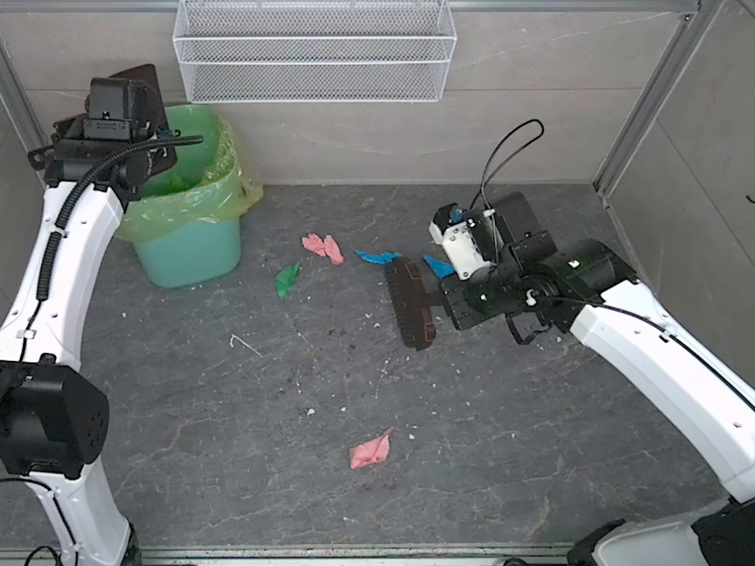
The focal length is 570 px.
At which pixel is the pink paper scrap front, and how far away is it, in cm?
(375, 449), 87.5 cm
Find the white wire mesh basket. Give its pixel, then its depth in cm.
(223, 59), 95.5 cm
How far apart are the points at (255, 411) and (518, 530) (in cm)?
41.8
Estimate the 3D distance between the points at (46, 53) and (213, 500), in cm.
80.6
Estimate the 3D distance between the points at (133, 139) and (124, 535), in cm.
45.1
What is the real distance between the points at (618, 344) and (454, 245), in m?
0.249
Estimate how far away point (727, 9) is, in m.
0.926
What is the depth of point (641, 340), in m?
0.482
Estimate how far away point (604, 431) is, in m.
0.902
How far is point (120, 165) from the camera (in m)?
0.574
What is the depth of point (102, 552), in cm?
61.6
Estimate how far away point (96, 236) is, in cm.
54.5
